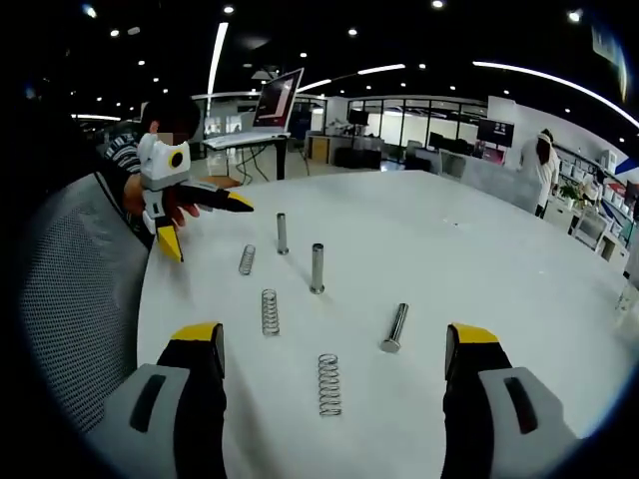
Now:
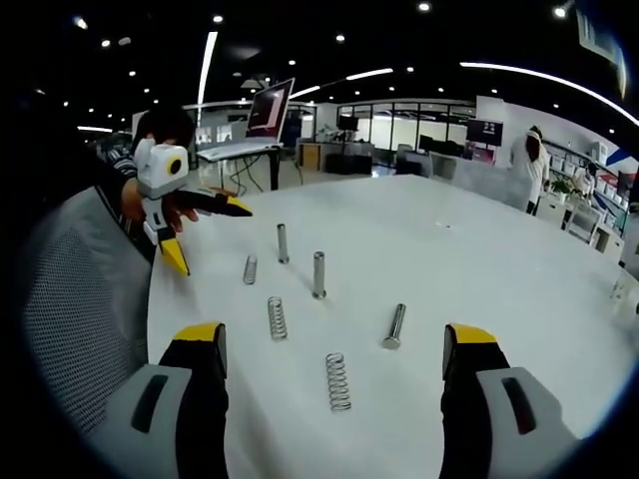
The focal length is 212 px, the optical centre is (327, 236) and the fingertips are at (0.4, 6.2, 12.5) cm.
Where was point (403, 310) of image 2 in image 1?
[405, 310]
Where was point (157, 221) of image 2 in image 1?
[156, 210]
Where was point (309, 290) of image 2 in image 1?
[306, 284]
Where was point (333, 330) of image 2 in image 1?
[329, 328]
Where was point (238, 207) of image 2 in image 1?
[239, 201]
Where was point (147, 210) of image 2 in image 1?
[147, 200]
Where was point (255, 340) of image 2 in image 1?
[246, 334]
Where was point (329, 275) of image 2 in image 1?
[328, 271]
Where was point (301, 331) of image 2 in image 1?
[294, 328]
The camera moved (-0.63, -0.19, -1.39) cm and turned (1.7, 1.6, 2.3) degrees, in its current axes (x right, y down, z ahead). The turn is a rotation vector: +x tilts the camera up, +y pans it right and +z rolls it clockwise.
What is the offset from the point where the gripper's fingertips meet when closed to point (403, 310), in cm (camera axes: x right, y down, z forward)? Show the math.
Match in image 1: (405, 310)
Lens distortion: small
Corrected for the turn = (405, 310) rotated by (-1.7, -1.6, -2.3) degrees = (402, 313)
Shift in y = 313 - 310 = 3 px, too small to triangulate
Depth ≈ 21.8 cm
Right of the camera ≈ 8.6 cm
Down from the camera ≈ 8.5 cm
Offset = (right, down, depth) - fingertips = (8.6, 8.5, 21.8) - (0.4, 6.2, 12.5) = (8.2, 2.3, 9.3) cm
Between the fingers? no
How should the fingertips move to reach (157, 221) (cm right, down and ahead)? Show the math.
Match in image 1: (156, 210)
Lens distortion: too large to triangulate
Depth ≈ 19.9 cm
Right of the camera ≈ -21.0 cm
Down from the camera ≈ -1.9 cm
Offset = (right, down, depth) - fingertips = (-21.0, -1.9, 19.9) - (0.4, 6.2, 12.5) = (-21.4, -8.1, 7.4) cm
Between the fingers? no
